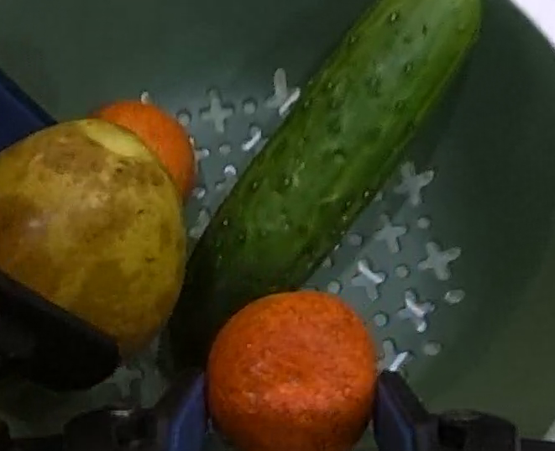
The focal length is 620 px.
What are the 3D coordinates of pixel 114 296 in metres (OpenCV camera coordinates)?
(-0.036, 0.016, 0.136)

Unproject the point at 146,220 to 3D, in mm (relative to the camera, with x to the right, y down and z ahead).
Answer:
(-29, -1, 140)

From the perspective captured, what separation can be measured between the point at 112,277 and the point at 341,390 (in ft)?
0.18

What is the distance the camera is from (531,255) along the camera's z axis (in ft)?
0.61

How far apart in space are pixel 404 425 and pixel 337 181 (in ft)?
0.29

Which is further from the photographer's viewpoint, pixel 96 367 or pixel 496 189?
pixel 496 189

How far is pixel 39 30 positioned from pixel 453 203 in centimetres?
15.7

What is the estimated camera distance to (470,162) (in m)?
0.22

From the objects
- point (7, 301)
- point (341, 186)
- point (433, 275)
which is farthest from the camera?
point (433, 275)

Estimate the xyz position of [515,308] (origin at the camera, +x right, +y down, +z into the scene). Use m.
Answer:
(0.074, 0.026, 0.185)

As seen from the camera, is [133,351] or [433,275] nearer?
[133,351]

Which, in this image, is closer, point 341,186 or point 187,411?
point 187,411

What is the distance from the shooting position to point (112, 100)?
0.740ft

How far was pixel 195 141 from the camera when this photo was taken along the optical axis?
246 millimetres

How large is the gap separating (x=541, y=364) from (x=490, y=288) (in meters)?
0.05

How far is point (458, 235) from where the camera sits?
225 mm

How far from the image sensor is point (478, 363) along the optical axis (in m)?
0.19

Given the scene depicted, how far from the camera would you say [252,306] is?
5.84 inches

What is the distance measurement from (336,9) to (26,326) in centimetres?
16.1

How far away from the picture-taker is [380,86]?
177 millimetres

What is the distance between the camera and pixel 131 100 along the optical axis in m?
0.23

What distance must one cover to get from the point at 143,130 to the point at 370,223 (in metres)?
0.09

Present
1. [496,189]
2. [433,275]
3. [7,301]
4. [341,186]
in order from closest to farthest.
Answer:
[7,301] → [341,186] → [496,189] → [433,275]
